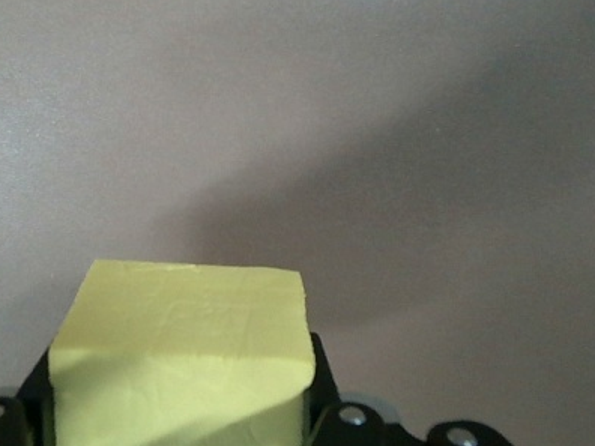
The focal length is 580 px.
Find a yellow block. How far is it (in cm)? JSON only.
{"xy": [181, 362], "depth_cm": 12.5}
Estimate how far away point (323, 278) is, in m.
0.247
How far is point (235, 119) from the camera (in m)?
0.237
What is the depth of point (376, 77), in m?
0.237
